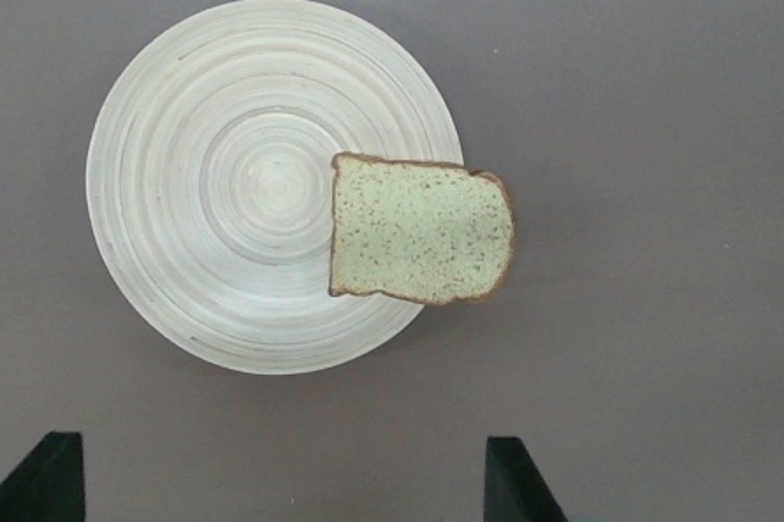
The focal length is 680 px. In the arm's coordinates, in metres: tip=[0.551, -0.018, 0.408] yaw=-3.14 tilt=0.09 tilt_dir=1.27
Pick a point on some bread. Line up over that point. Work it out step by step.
Bread: at (424, 229)
Where the gripper would land: (330, 186)
Error right in the picture ≈ 0.072 m
Error up in the picture ≈ -0.030 m
Picture right, in the arm's axes = (cos(yaw), sin(yaw)) = (cos(-3.14), sin(-3.14)) = (-1.000, -0.002)
Picture up, in the arm's axes = (-sin(yaw), cos(yaw)) = (0.002, -1.000)
Move = error right · picture right + error up · picture up = 0.072 · (-1.000, -0.002) + (-0.030) · (0.002, -1.000) = (-0.072, 0.030) m
Target = tip + move = (0.551, -0.018) + (-0.072, 0.030) = (0.479, 0.012) m
Distance to move = √((-0.072)² + 0.030²) = 0.078 m
Already lined up (within 0.02 m)? 0.078 ≥ 0.02, so no
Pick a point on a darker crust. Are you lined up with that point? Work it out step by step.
Darker crust: at (357, 157)
Where the gripper would land: (330, 186)
Error right in the picture ≈ 0.022 m
Error up in the picture ≈ 0.023 m
Picture right, in the arm's axes = (cos(yaw), sin(yaw)) = (cos(-3.14), sin(-3.14)) = (-1.000, -0.002)
Picture up, in the arm's axes = (-sin(yaw), cos(yaw)) = (0.002, -1.000)
Move = error right · picture right + error up · picture up = 0.022 · (-1.000, -0.002) + 0.023 · (0.002, -1.000) = (-0.022, -0.023) m
Target = tip + move = (0.551, -0.018) + (-0.022, -0.023) = (0.529, -0.041) m
Distance to move = √((-0.022)² + (-0.023)²) = 0.032 m
Lined up (within 0.02 m)? 0.032 ≥ 0.02, so no
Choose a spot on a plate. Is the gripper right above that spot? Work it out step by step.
Plate: at (222, 127)
Where the gripper would land: (330, 186)
Error right in the picture ≈ -0.088 m
Error up in the picture ≈ 0.047 m
Picture right, in the arm's axes = (cos(yaw), sin(yaw)) = (cos(-3.14), sin(-3.14)) = (-1.000, -0.002)
Picture up, in the arm's axes = (-sin(yaw), cos(yaw)) = (0.002, -1.000)
Move = error right · picture right + error up · picture up = -0.088 · (-1.000, -0.002) + 0.047 · (0.002, -1.000) = (0.088, -0.047) m
Target = tip + move = (0.551, -0.018) + (0.088, -0.047) = (0.639, -0.065) m
Distance to move = √(0.088² + (-0.047)²) = 0.100 m
Lined up (within 0.02 m)? 0.100 ≥ 0.02, so no
